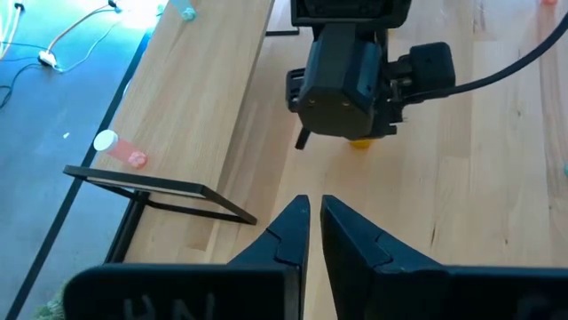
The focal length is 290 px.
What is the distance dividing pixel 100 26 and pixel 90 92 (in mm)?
609

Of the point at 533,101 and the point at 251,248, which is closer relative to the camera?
the point at 251,248

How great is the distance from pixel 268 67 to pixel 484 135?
1.313ft

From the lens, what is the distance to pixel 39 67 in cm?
207.5

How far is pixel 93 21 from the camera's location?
2128 millimetres

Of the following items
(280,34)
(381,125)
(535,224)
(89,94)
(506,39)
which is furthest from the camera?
(89,94)

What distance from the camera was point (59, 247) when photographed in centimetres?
146.4

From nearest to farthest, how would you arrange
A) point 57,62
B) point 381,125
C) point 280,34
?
point 381,125, point 280,34, point 57,62

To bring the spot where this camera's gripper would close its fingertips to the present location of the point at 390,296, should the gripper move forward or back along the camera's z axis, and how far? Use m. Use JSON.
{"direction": "back", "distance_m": 0.059}

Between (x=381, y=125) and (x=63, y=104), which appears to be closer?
(x=381, y=125)

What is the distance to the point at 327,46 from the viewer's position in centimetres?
20.5

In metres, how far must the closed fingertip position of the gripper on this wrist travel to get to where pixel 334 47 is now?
0.140

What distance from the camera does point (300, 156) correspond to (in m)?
0.491

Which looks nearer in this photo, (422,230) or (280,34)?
(422,230)

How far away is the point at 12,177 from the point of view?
5.657ft

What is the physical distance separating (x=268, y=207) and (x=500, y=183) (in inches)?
13.43

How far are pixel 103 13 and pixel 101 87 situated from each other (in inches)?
28.62

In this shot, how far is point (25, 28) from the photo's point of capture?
90.48 inches

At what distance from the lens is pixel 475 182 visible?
409 mm

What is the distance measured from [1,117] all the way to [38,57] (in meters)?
0.488

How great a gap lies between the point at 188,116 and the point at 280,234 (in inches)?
13.88

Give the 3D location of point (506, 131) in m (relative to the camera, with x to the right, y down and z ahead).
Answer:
(0.329, -0.047, 0.425)

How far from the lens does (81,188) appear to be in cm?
157.5

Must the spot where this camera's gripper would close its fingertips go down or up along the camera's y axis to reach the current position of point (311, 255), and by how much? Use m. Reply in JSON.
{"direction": "down", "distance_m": 0.118}

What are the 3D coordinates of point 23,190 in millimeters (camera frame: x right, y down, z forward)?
(-1540, 164, 1666)

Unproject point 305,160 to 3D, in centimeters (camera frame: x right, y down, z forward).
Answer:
(3.3, -0.4, 48.7)

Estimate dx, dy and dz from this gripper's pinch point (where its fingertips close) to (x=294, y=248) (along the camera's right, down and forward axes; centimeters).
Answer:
(-0.8, 0.1, -4.4)
